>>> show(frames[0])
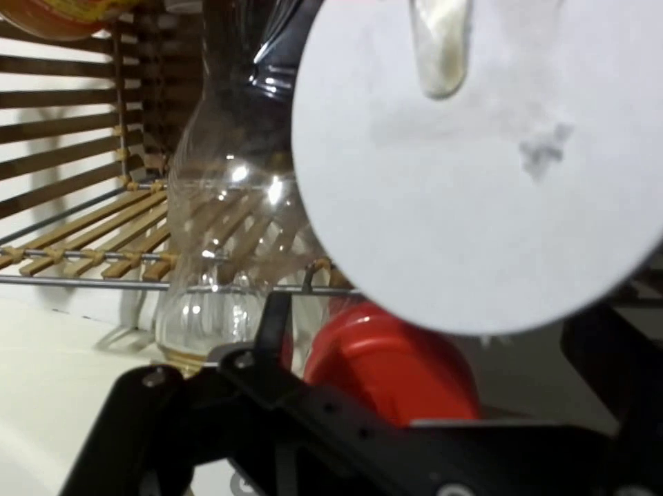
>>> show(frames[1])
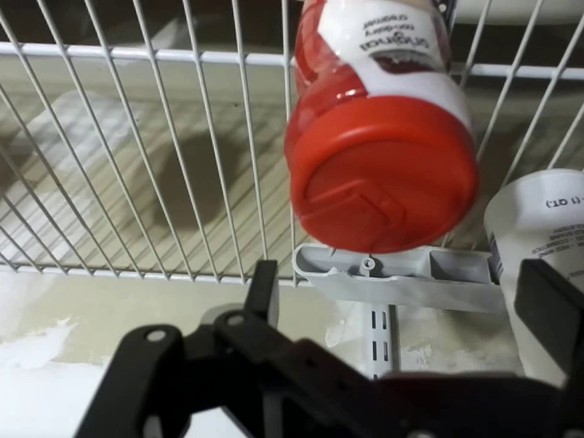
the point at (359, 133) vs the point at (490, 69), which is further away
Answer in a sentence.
When the point at (359, 133) and the point at (490, 69) are compared by camera distance, the farther is the point at (490, 69).
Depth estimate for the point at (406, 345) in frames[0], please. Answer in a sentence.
The point at (406, 345) in frames[0] is at a depth of 172 millimeters.
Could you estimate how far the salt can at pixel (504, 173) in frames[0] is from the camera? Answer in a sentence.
The estimated depth of the salt can at pixel (504, 173) in frames[0] from the camera is 90 millimeters.
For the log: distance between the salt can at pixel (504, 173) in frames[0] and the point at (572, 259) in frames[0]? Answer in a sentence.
Measured in 3D, the distance from the salt can at pixel (504, 173) in frames[0] to the point at (572, 259) in frames[0] is 19 millimeters.
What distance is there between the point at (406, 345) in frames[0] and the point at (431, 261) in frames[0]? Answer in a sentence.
The vector from the point at (406, 345) in frames[0] to the point at (431, 261) in frames[0] has a length of 75 millimeters.
